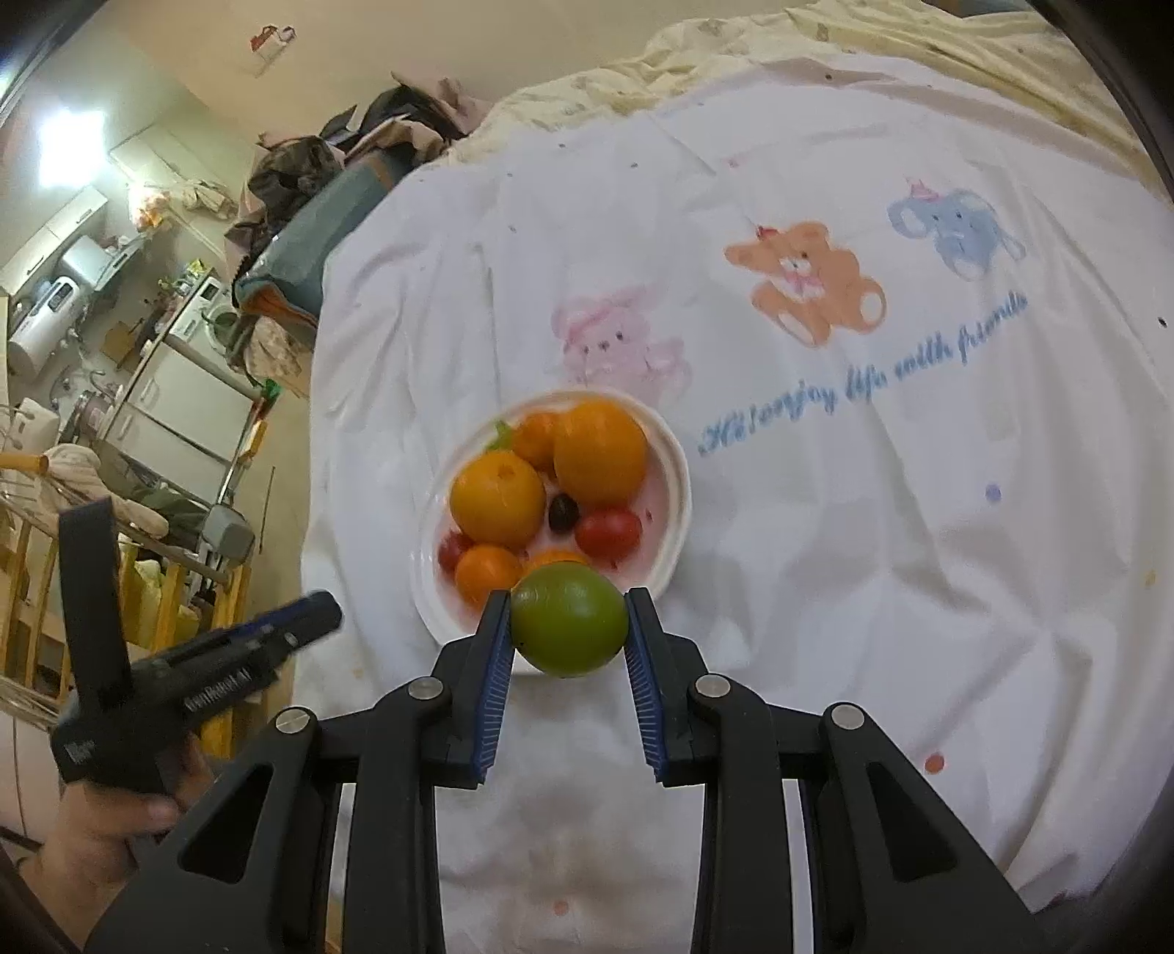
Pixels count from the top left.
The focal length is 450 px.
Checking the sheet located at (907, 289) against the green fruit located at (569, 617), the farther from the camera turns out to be the sheet.
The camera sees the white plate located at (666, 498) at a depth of 26 cm.
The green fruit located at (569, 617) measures 3 cm across.
